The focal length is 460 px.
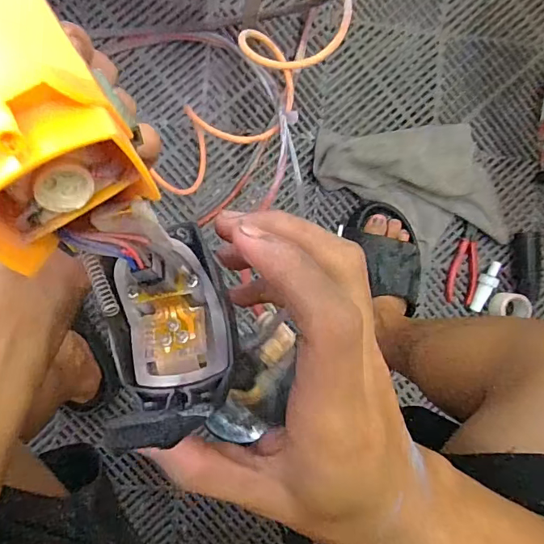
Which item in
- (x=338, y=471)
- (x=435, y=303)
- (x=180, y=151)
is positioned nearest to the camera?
(x=338, y=471)

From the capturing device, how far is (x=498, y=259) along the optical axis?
2.677 ft

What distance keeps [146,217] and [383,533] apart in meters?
0.151

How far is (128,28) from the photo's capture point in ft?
2.358

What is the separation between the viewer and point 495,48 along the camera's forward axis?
812mm

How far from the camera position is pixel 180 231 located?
0.536 feet

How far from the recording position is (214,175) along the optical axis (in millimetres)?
746

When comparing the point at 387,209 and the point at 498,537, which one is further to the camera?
the point at 387,209

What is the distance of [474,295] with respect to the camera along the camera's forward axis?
2.666ft

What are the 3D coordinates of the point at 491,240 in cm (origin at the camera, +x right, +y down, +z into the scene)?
(38.0, -5.6, 81.9)

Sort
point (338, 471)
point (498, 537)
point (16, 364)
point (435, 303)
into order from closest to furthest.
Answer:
1. point (338, 471)
2. point (16, 364)
3. point (498, 537)
4. point (435, 303)

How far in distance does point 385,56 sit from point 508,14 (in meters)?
0.243

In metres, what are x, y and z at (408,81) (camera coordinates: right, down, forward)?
(0.231, -0.325, 0.789)

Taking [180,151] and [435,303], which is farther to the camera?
[435,303]

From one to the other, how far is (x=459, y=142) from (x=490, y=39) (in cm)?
20.5

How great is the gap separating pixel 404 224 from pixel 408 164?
0.096 metres

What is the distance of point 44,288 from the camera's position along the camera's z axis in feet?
0.637

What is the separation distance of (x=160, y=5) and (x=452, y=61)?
0.500 metres

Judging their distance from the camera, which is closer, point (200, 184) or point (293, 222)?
point (293, 222)

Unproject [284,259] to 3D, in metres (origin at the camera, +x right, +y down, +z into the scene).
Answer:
(0.004, -0.004, 0.143)

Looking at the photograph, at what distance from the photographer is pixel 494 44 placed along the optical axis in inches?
31.93

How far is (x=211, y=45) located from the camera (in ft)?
2.421

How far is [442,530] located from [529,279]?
72.2cm
